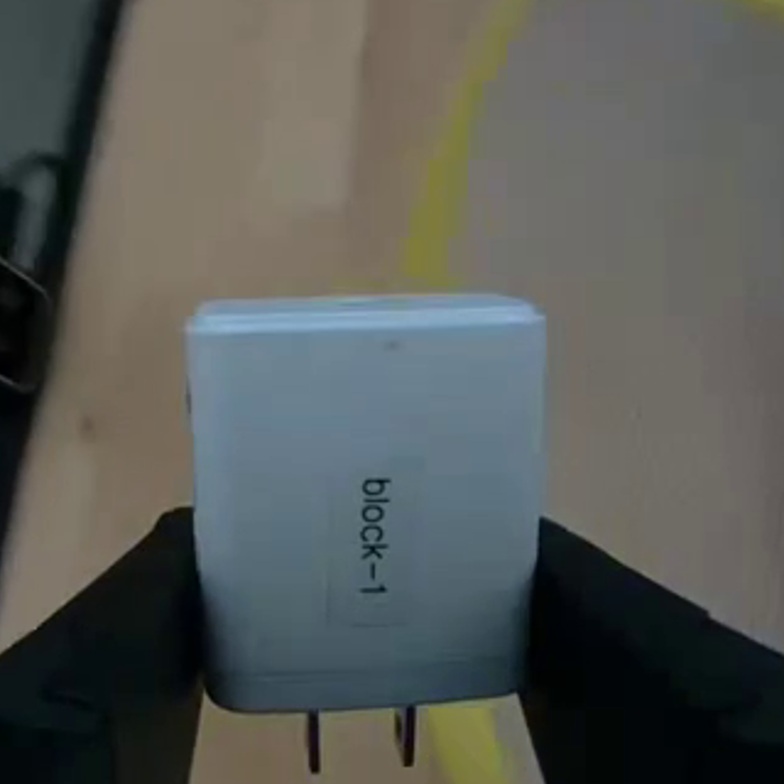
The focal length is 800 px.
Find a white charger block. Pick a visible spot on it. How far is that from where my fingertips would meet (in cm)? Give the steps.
Where the fingertips would meet: pixel (352, 543), depth ≈ 10.9 cm
White charger block: pixel (366, 395), depth ≈ 8.1 cm
Forward = object depth - fingertip depth = 8.1 - 10.9 = -2.8 cm
Right of the fingertips ≈ -0.1 cm
Down from the fingertips ≈ -2.0 cm
Total distance = √(forward² + right² + down²) = √((-2.8)² + (-0.1)² + (-2.0)²) = 3.4 cm
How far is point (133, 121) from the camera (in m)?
0.34
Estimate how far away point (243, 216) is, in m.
0.30
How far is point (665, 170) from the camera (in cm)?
25.1
